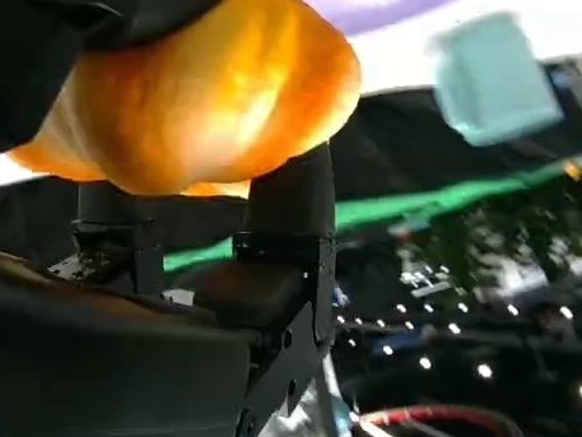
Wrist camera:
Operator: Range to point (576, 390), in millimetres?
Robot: 4000
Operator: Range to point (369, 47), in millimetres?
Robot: 422
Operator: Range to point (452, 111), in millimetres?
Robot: 447
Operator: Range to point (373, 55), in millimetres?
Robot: 442
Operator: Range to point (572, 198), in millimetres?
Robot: 4068
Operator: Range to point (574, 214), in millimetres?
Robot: 4049
